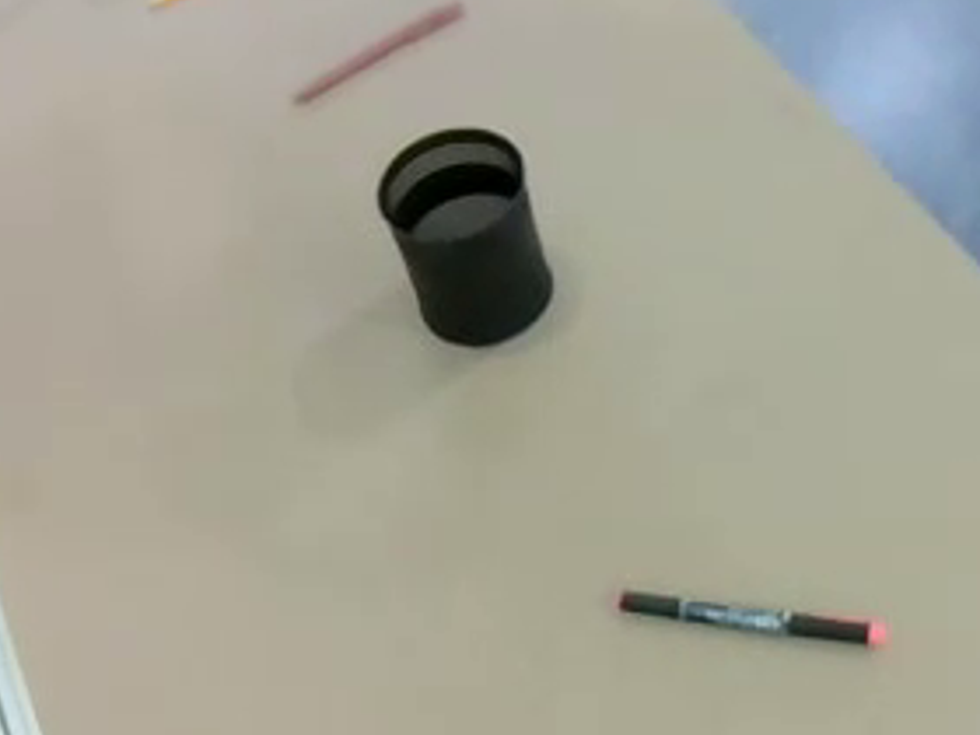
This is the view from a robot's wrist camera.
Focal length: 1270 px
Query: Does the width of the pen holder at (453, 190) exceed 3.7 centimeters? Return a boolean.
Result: true
